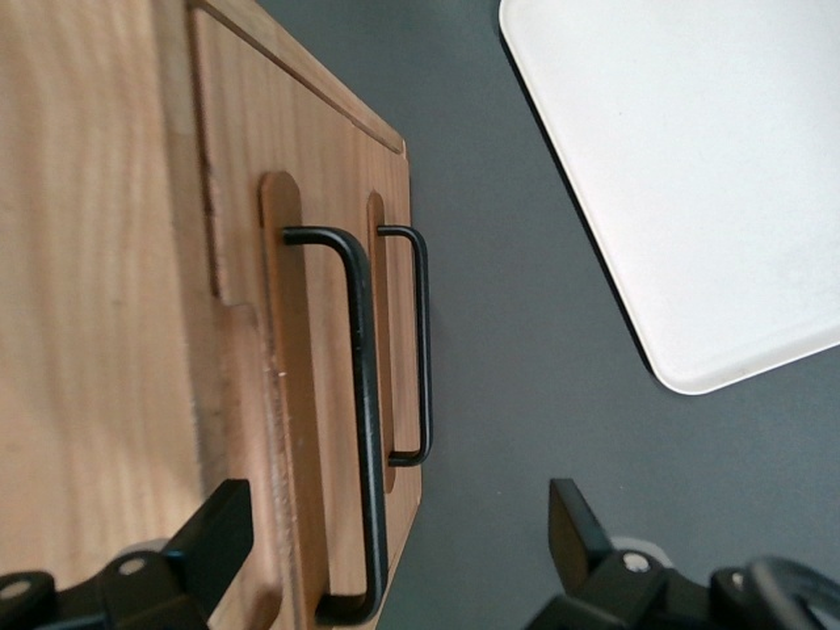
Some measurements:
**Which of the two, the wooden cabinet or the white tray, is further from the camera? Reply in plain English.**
the white tray

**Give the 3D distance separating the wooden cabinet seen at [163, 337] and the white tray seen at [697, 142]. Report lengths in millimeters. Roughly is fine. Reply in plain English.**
Roughly 425 millimeters.

